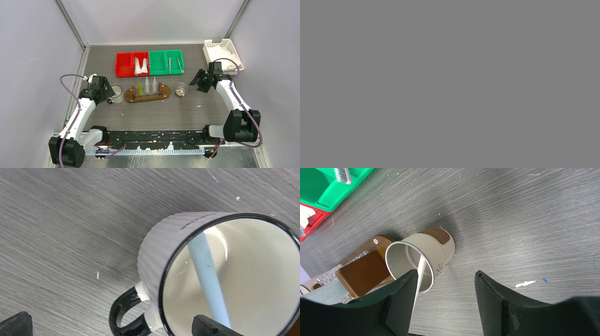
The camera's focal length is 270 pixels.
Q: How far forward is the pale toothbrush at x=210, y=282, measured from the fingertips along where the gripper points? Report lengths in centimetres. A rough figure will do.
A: approx. 4 cm
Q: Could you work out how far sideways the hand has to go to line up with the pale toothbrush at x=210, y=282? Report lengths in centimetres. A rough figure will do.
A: 7 cm to the right
